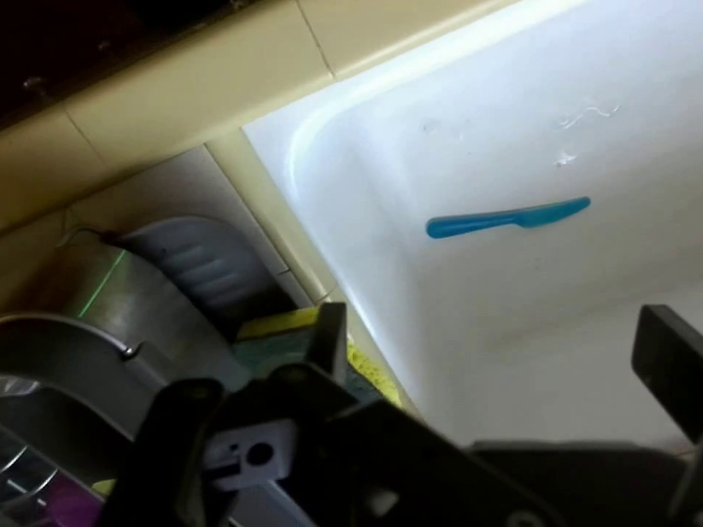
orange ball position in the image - no orange ball visible
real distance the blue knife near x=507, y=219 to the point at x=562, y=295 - 0.128 meters
